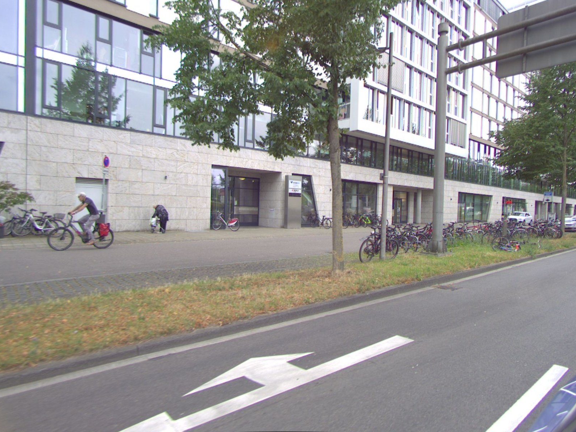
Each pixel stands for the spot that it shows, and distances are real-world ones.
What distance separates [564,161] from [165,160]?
23.9 metres

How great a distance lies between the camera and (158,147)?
60.2 feet

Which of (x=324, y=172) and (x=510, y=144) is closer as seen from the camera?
(x=510, y=144)

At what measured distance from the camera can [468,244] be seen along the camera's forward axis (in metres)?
14.8

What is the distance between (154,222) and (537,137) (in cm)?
2147

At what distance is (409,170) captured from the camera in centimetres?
3410

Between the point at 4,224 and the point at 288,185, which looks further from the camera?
the point at 288,185

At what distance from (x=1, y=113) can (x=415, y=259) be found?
16.5m

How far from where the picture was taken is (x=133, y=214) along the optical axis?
17.7 metres

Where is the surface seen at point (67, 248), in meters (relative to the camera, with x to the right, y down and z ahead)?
(-7.22, 1.02, 11.63)

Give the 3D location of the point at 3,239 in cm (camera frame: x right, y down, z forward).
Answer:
(-1045, 84, 1306)

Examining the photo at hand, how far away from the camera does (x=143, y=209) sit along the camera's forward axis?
58.9 feet

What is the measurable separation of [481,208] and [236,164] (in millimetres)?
37615

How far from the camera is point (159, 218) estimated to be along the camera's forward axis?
57.2ft

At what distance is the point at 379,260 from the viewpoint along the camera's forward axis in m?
9.92

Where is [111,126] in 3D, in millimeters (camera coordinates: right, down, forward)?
(-8490, -4153, 17032)

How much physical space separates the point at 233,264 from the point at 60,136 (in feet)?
36.6

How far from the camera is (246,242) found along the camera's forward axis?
1523cm

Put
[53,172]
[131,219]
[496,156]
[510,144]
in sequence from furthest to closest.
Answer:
[496,156] > [510,144] > [131,219] > [53,172]

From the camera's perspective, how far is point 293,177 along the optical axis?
76.9 feet

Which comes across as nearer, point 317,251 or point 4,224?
point 317,251

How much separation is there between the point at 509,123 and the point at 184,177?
62.8 ft

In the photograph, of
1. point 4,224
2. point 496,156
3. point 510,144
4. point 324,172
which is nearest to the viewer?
point 4,224
